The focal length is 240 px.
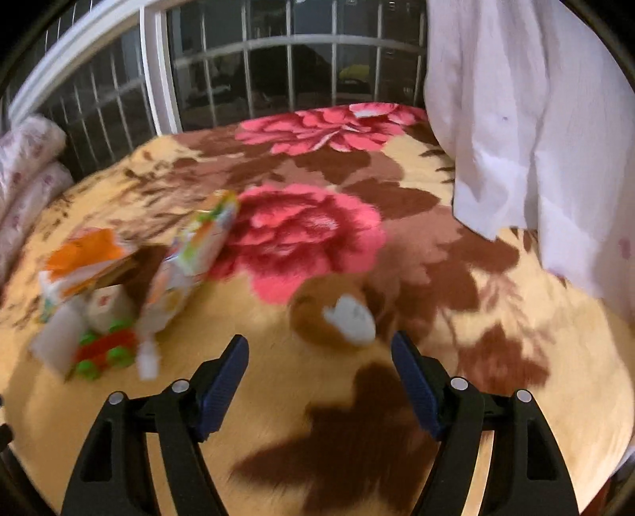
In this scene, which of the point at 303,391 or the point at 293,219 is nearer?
the point at 303,391

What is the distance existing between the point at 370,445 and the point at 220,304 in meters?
0.15

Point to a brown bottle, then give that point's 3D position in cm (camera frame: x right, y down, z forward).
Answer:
[337, 314], at (1.0, 2.2, 13.7)

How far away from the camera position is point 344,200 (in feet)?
0.87

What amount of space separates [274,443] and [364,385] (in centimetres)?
6.1

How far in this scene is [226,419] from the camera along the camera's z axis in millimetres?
116

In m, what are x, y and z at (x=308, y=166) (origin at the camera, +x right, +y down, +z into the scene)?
(-0.015, -0.155, 0.324)

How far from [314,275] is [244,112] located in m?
0.58

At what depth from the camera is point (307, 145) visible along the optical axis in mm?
366

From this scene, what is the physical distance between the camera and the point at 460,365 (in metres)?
0.14

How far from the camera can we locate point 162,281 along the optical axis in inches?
5.71

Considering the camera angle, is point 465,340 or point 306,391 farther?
point 465,340

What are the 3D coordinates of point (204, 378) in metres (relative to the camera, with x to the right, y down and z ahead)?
(-0.042, 0.038, 0.076)

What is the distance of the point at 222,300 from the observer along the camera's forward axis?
0.619ft

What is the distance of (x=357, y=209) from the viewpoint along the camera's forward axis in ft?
0.84

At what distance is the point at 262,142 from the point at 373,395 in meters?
0.43

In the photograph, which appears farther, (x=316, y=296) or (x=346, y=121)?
(x=346, y=121)

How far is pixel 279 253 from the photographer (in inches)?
8.60
